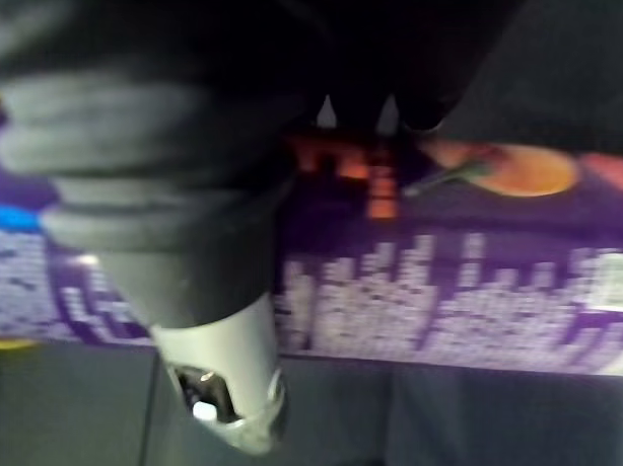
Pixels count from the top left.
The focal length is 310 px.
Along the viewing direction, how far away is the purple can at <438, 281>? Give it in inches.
The camera is 2.8 in from the purple can at <438, 281>.
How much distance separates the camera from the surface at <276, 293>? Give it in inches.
The surface at <276, 293> sits about 2.9 in away.
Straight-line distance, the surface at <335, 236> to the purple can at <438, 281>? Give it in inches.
About 1.0 in apart.
